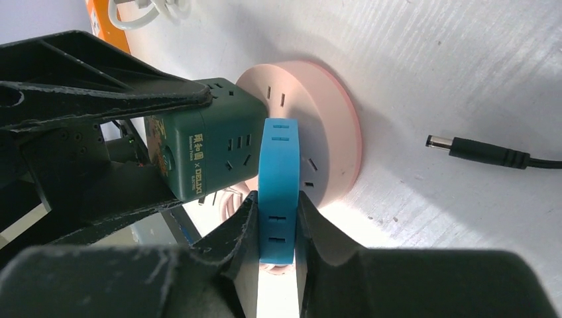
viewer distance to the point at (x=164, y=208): 0.174 m
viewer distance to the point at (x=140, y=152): 0.529 m
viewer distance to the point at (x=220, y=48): 0.249 m
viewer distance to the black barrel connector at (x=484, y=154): 0.113 m
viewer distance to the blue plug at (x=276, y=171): 0.114 m
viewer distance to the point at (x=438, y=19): 0.119 m
